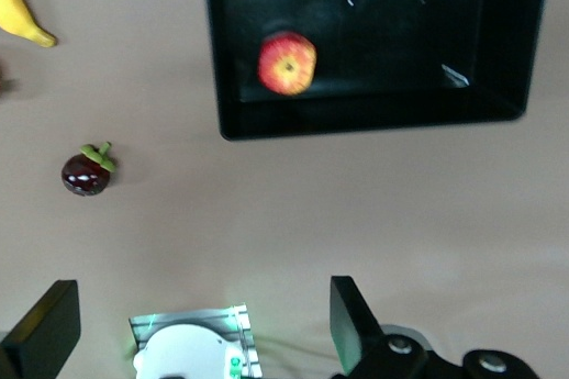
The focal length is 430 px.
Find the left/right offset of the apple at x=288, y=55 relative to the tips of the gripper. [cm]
Roughly 6.8 cm right for the apple at x=288, y=55.

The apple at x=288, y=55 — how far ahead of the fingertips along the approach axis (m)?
I'd say 0.308 m.

